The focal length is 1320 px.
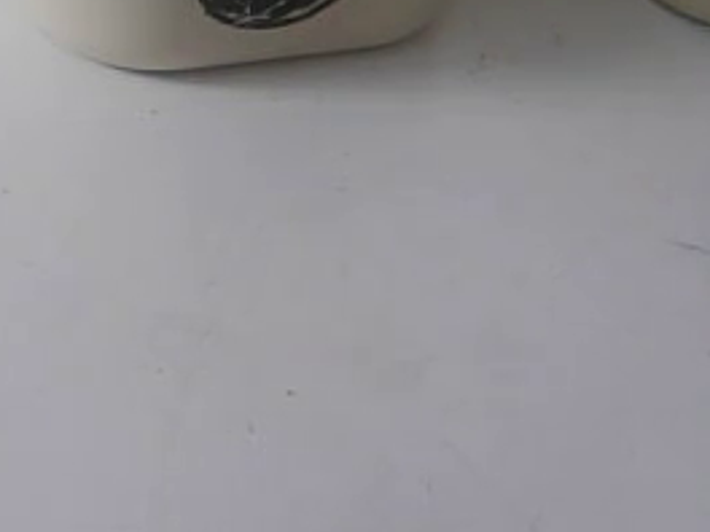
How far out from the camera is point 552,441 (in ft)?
1.19

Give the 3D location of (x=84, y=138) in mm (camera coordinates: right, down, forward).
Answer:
(-91, -43, 445)

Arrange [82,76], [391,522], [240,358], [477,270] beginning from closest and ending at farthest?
[391,522] → [240,358] → [477,270] → [82,76]

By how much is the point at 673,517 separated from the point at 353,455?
0.278 ft

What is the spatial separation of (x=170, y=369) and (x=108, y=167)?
99mm

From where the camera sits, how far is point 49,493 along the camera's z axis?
12.61 inches

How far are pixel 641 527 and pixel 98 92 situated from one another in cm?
24.4

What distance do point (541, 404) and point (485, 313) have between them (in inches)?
1.58

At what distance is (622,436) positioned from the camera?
1.213 ft

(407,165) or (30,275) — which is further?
(407,165)

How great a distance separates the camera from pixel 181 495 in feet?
1.07

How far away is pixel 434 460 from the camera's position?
0.35 metres

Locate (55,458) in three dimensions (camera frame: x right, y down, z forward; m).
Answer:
(-0.076, 0.049, 0.330)

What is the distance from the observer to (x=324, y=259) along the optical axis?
414 mm

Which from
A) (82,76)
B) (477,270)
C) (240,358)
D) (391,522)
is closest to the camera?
(391,522)

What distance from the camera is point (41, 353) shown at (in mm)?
360

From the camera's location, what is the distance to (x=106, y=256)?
1.306ft

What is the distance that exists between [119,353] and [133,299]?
24 millimetres

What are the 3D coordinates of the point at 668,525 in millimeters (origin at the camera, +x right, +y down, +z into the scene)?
(81, 67, 344)

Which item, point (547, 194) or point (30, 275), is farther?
point (547, 194)

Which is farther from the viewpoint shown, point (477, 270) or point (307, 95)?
point (307, 95)

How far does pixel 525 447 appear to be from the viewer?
0.36m

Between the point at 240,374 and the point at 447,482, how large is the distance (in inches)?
2.58
